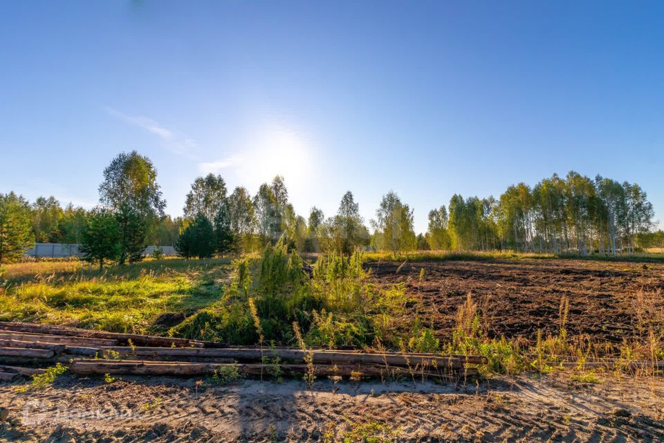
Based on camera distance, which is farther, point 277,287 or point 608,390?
point 277,287

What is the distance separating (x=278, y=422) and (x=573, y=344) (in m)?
5.63

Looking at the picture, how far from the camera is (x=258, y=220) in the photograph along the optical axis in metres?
36.5

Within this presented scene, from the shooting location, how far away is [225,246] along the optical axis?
3700 centimetres

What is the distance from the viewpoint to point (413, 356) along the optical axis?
14.5ft

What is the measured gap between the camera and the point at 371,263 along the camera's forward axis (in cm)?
2795

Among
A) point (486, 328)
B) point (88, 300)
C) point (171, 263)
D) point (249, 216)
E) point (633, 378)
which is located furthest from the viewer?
point (249, 216)

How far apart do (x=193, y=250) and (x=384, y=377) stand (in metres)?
31.9

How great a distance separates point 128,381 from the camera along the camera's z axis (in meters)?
4.01

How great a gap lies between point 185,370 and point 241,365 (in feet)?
2.42

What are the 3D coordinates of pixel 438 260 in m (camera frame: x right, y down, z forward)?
(10.47, 3.85, 30.22)

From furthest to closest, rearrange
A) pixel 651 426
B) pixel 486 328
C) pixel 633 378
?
pixel 486 328 → pixel 633 378 → pixel 651 426

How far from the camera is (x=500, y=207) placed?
49.2m

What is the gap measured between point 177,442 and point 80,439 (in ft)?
2.93

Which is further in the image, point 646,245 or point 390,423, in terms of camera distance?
point 646,245

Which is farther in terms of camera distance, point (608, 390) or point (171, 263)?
point (171, 263)

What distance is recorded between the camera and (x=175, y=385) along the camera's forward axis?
12.7ft

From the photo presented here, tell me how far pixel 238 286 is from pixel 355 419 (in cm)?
488

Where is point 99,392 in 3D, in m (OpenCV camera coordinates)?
(-2.80, 2.06, 3.70)

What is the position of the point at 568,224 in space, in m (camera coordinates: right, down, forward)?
(33.52, 0.44, 43.50)

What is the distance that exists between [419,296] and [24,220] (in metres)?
32.0

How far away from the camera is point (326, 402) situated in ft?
11.2

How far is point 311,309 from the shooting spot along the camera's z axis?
24.2ft
